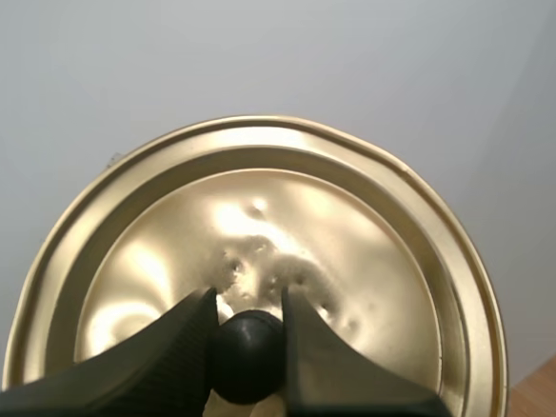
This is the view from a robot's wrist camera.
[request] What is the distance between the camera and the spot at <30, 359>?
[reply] approx. 5.3 in
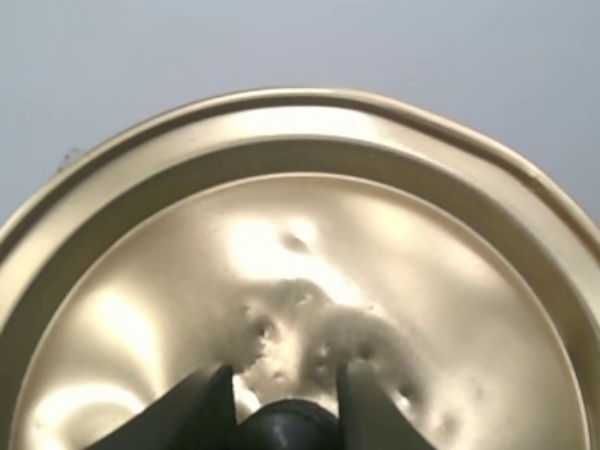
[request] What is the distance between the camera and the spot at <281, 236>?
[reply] approx. 6.0 in
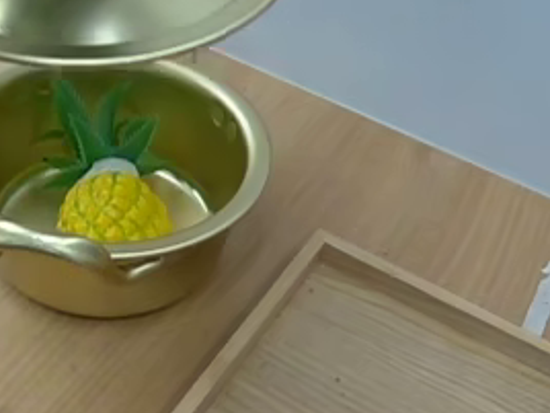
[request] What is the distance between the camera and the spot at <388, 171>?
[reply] approx. 21.0 in
